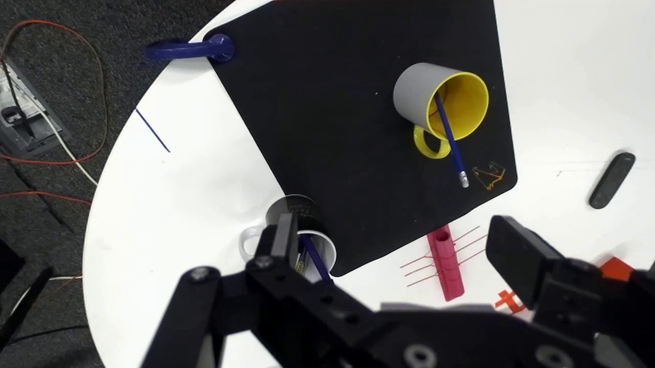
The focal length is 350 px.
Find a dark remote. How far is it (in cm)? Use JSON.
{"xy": [612, 179], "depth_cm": 65.3}
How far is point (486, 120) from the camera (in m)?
0.55
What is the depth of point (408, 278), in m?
0.66
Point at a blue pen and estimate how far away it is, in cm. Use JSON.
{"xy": [450, 133], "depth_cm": 42.7}
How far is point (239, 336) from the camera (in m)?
0.62
